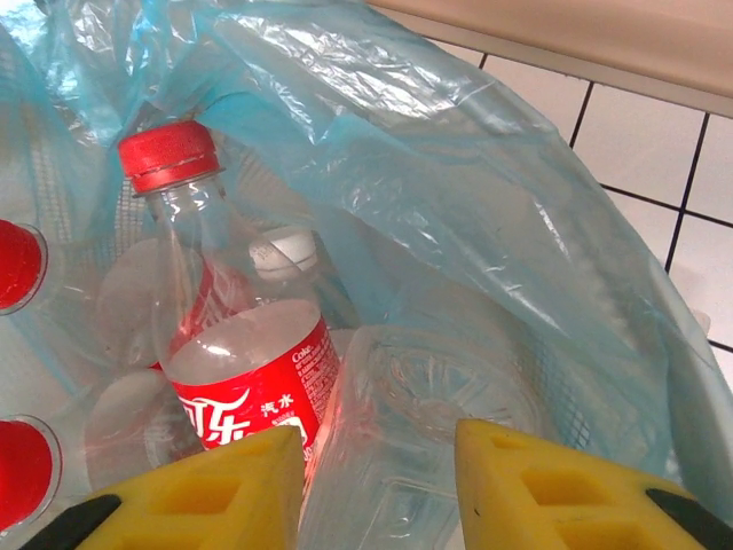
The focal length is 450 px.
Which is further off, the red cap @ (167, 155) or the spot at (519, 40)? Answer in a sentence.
It's the spot at (519, 40).
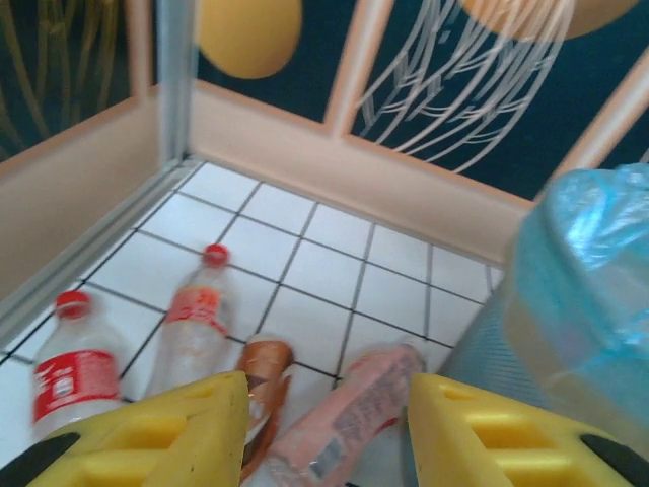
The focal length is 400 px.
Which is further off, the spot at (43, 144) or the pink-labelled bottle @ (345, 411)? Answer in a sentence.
It's the spot at (43, 144).
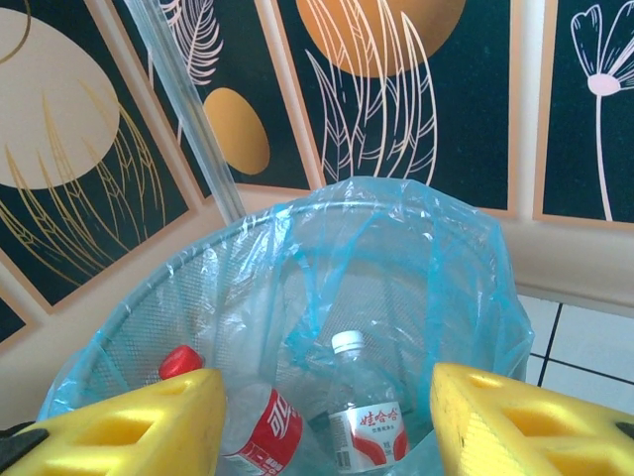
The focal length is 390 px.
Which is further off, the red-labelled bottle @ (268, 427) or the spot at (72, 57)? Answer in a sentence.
It's the spot at (72, 57).
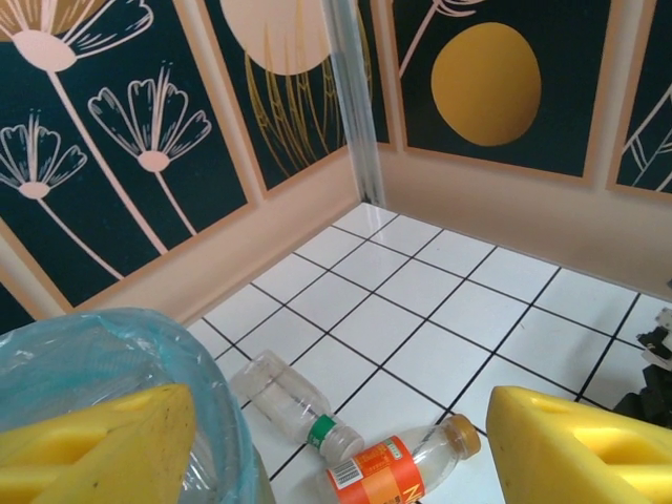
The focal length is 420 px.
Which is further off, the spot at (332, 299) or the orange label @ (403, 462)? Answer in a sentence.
It's the spot at (332, 299).
